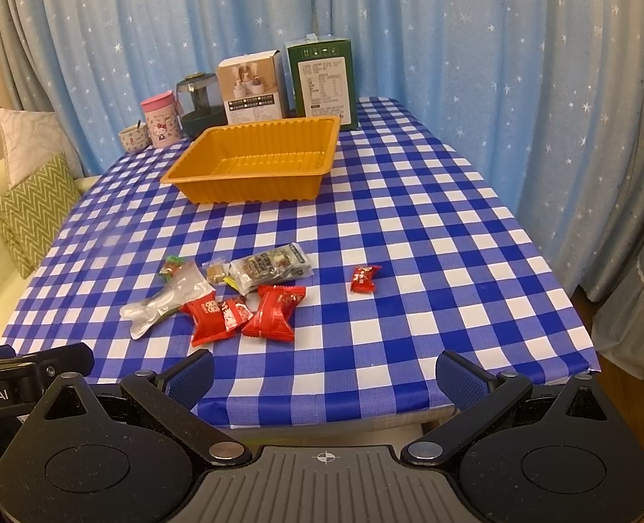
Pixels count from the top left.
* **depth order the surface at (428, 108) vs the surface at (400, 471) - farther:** the surface at (428, 108)
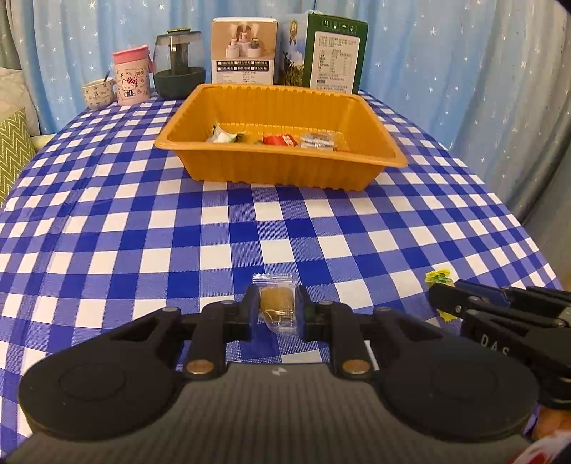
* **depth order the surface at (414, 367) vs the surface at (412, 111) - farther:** the surface at (412, 111)
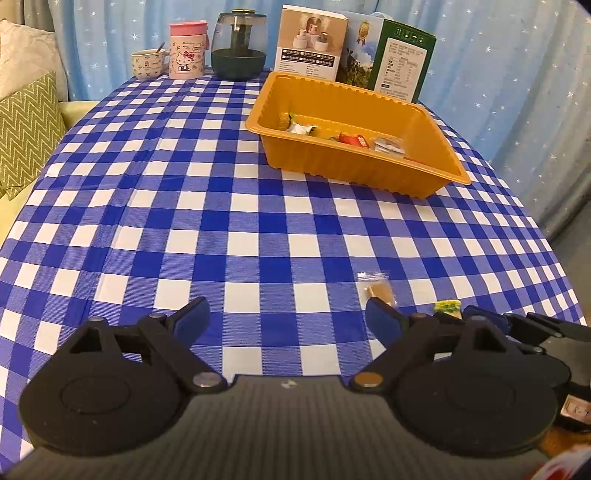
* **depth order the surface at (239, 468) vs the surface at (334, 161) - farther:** the surface at (334, 161)
